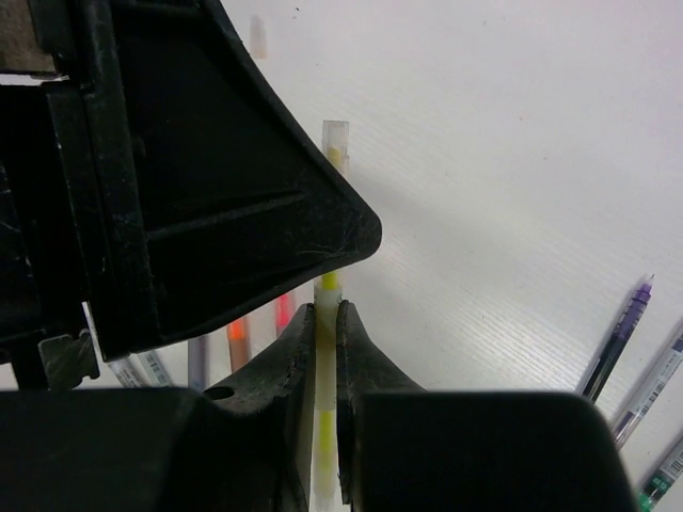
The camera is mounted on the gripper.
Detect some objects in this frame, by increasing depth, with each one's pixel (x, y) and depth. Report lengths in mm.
- clear pen: [653, 383]; 258 mm
- purple pen: [636, 306]; 266 mm

